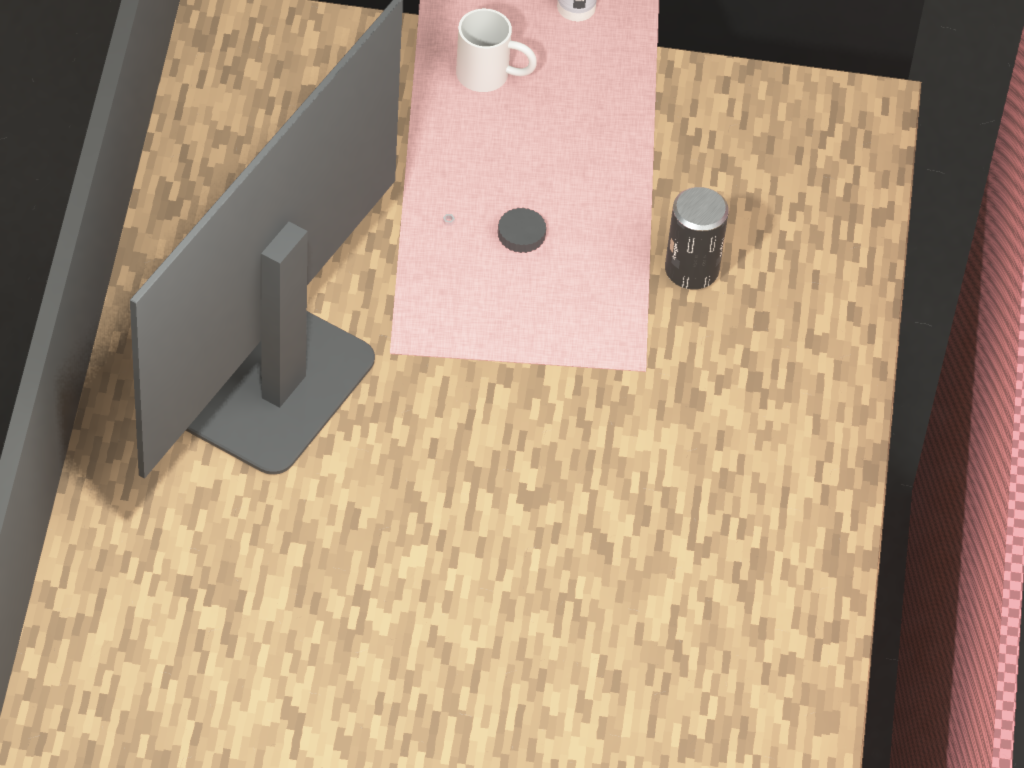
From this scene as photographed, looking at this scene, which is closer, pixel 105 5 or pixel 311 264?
pixel 311 264

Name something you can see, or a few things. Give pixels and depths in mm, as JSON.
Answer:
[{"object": "cap", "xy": [521, 230], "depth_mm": 4491}, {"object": "can", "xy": [696, 238], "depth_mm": 4387}]

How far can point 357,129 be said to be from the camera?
420.4 centimetres

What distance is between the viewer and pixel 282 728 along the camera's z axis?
4.08 metres

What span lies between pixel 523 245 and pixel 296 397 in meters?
0.35

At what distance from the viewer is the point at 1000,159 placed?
4.67m

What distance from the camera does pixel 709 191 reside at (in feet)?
14.45

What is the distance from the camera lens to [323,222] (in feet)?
13.93

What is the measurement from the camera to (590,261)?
4487 millimetres

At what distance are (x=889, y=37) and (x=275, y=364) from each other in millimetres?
1230

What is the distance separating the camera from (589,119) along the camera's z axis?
15.161 ft

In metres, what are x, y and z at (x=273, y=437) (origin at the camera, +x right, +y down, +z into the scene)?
(-0.275, 0.062, 4.298)

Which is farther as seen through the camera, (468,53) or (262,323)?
(468,53)

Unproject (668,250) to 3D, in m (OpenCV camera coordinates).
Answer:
(0.187, -0.159, 4.447)

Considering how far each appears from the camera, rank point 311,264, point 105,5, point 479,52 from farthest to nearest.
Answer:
point 105,5 > point 479,52 > point 311,264

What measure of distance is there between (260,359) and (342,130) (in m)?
0.34

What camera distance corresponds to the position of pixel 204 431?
4.30m

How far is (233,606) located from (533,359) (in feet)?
1.61
